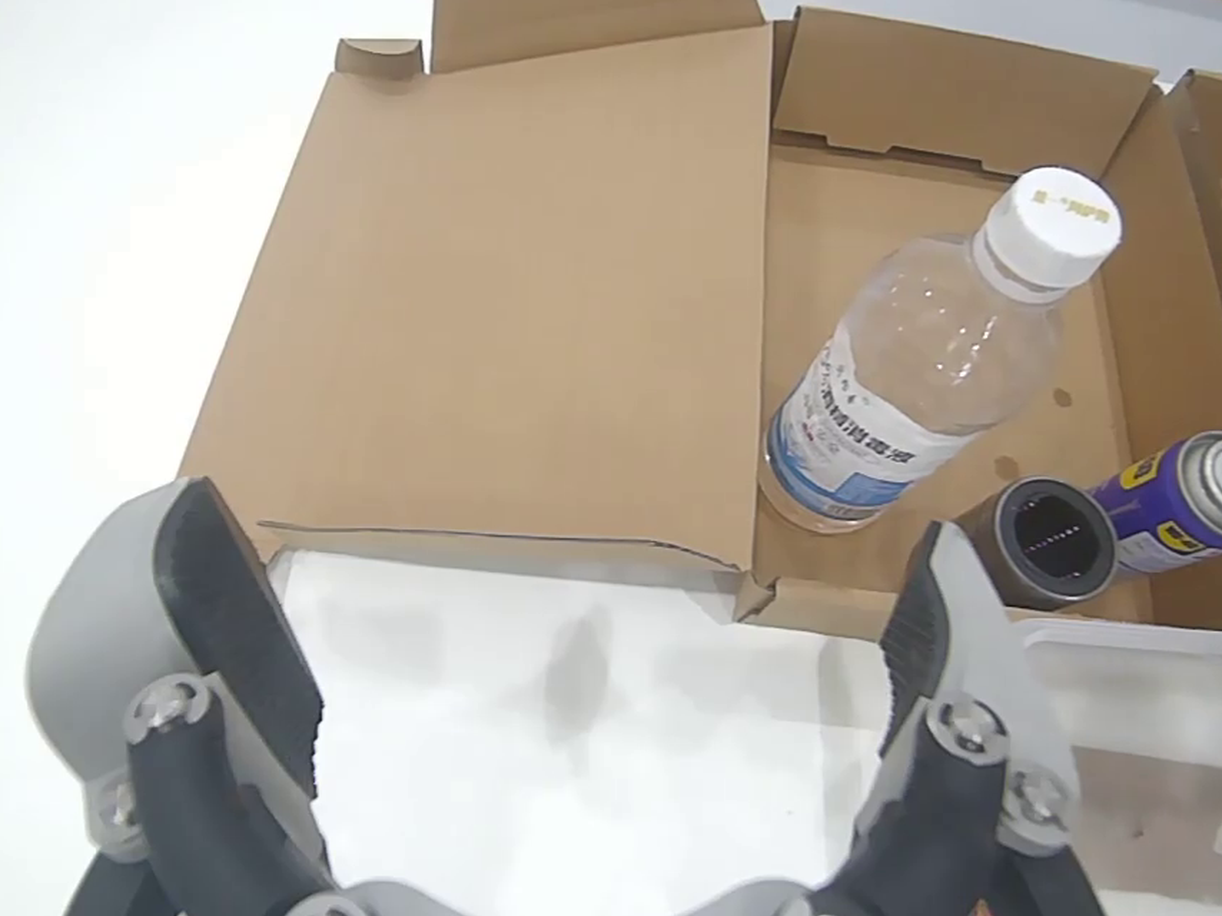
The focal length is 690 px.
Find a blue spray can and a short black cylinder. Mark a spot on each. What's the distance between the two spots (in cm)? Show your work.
Blue spray can: at (1182, 505), depth ~ 24.1 cm
Short black cylinder: at (1051, 538), depth ~ 27.1 cm
Difference in the image plane ~ 3.4 cm
Depth difference = 27.1 - 24.1 = 3.0 cm
Total distance = sqrt(difference in the image plane**2 + depth difference**2) = sqrt(3.4**2 + 3.0**2) = 4.5 cm
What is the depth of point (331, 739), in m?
0.29
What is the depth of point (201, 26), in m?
0.45
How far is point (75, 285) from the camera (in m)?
0.37
